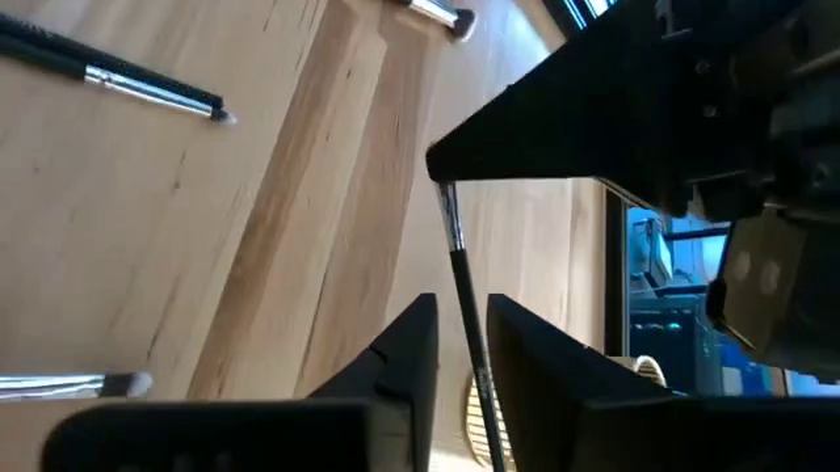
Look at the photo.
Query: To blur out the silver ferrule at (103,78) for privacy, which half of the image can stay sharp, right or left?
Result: Right
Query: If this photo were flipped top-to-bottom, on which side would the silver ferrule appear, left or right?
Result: Left
